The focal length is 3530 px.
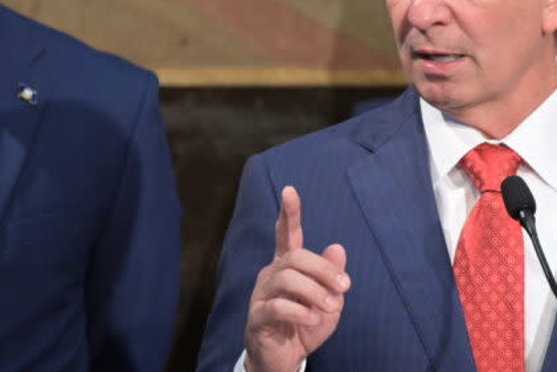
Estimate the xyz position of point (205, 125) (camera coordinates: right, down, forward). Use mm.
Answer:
(-170, -142, 8248)

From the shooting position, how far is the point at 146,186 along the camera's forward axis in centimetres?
628

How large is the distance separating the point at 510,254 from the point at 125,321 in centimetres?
136

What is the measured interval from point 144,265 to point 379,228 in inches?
49.4

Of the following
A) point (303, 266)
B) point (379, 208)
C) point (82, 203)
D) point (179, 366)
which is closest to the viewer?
point (303, 266)

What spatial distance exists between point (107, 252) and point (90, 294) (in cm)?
9

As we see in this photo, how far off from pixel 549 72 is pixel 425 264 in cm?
50

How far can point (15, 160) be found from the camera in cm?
605

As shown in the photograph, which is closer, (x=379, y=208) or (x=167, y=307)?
(x=379, y=208)

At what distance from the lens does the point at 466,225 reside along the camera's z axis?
5102mm

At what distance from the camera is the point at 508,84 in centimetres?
521

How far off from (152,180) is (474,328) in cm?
144

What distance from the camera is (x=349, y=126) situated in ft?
17.7

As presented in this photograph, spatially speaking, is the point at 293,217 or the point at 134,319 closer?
the point at 293,217

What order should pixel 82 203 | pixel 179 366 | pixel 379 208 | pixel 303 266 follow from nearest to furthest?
pixel 303 266 → pixel 379 208 → pixel 82 203 → pixel 179 366

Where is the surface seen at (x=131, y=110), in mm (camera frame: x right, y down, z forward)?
(-264, -136, 6344)

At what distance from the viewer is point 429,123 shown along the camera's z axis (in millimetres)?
5287

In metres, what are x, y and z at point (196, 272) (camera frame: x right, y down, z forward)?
(-0.19, 0.20, 8.27)

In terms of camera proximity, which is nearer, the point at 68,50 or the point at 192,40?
the point at 68,50

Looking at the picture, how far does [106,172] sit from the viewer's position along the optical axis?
245 inches

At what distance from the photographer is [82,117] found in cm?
625

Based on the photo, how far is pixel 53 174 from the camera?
6118mm

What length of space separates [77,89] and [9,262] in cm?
47
